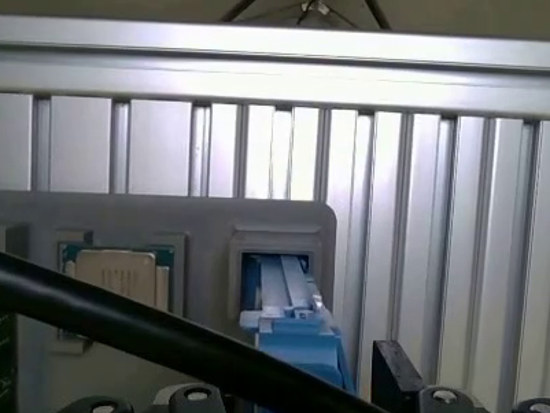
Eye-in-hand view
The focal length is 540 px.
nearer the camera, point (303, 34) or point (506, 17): point (303, 34)
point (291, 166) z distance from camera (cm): 26.5
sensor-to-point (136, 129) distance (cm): 26.4
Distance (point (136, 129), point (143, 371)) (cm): 11.8
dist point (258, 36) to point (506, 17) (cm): 101.5
